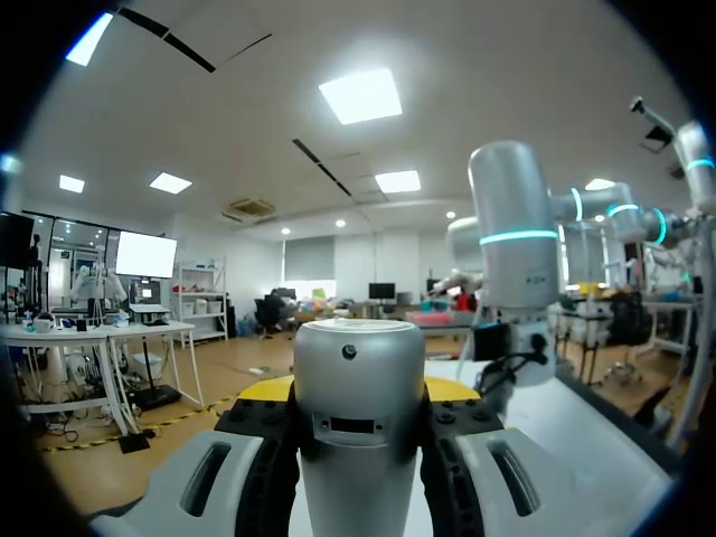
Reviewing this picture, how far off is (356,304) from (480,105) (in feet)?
14.45

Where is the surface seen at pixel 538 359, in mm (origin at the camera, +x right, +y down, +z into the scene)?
(181, 86, 185)

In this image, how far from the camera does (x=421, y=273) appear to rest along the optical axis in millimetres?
5042

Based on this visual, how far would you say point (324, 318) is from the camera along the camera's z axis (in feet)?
7.60

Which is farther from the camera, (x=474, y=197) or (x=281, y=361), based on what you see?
(x=281, y=361)

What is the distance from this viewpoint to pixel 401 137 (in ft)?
7.43

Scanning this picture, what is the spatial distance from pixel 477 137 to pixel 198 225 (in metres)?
5.09

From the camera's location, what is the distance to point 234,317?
4.64m

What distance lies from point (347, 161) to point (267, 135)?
1.08 meters

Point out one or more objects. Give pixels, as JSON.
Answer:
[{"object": "probe", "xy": [358, 425]}]

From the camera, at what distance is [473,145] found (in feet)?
7.52

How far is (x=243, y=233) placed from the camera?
501.9 centimetres

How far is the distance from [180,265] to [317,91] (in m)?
3.70

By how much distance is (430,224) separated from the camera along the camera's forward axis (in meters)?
5.07

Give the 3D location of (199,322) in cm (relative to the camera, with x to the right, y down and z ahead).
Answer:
(-326.9, 91.6, 385.5)

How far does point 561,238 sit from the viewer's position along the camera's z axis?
407.6cm

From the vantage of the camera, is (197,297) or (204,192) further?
(197,297)

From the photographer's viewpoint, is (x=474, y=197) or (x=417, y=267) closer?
(x=474, y=197)
